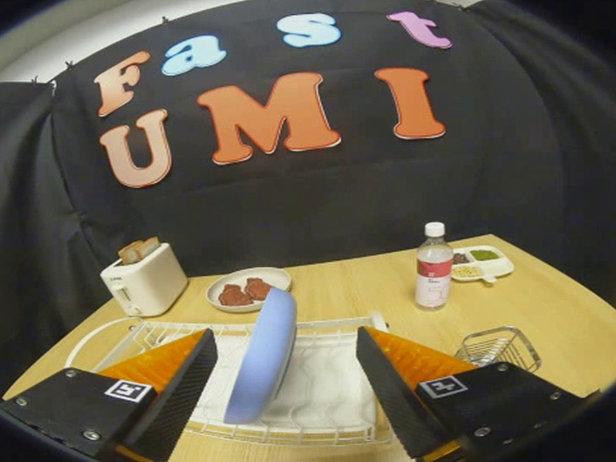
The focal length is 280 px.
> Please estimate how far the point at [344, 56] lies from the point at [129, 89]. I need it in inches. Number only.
24.0
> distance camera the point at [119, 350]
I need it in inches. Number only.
12.8
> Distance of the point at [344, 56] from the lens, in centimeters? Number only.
57.1
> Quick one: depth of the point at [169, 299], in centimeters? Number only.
56.0
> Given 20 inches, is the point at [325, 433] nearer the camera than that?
Yes.
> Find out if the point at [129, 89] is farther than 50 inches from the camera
No.
